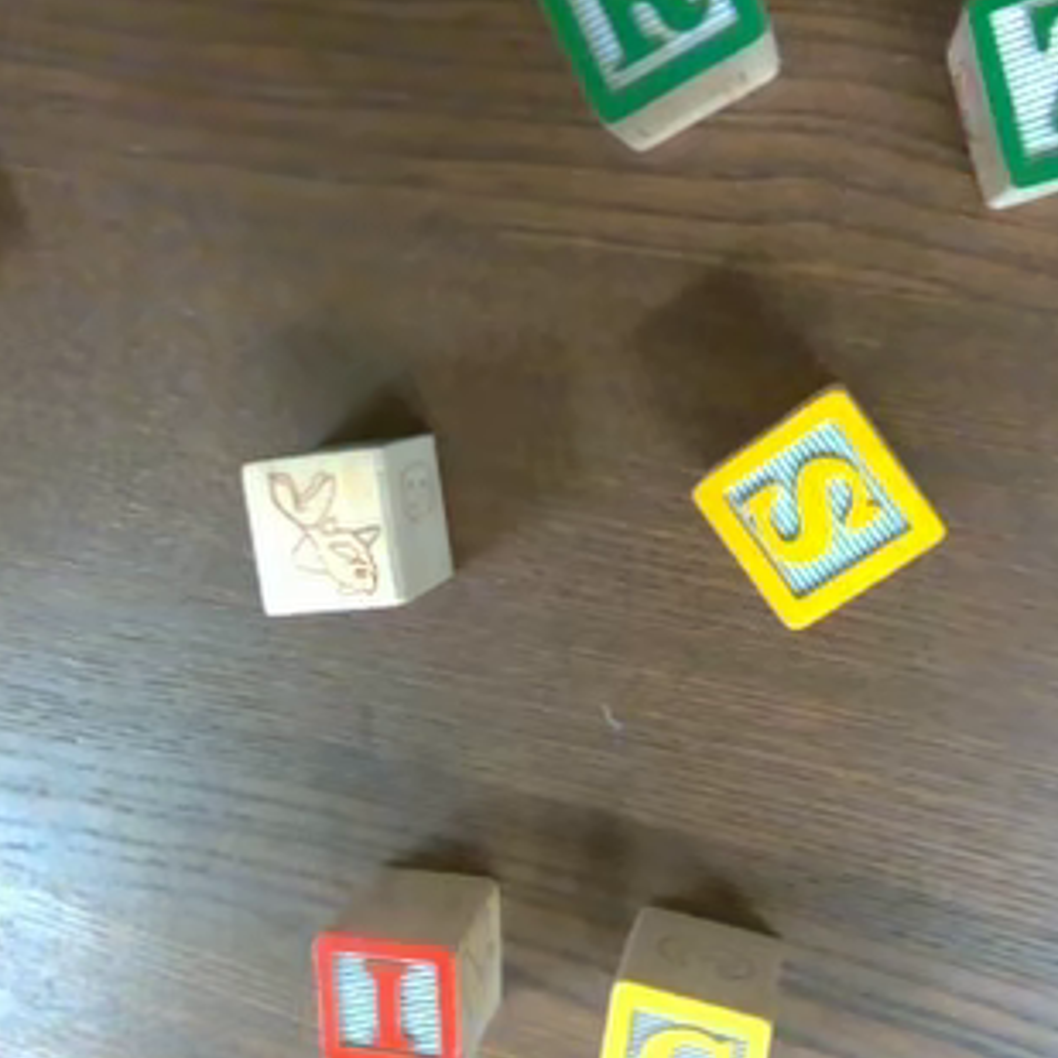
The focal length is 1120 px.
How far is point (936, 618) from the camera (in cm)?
21.0
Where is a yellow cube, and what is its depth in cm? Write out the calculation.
Pixel: (820, 511)
Endpoints: (762, 435), (871, 584)
Apparent span = √((871 - 762)² + (584 - 435)²) = 185 px
Real span ≈ 3.0 cm
Depth = focal length × real span / apparent span = 1120 × 3.0 / 185 = 18.2 cm
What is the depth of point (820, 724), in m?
0.219
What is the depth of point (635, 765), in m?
0.231
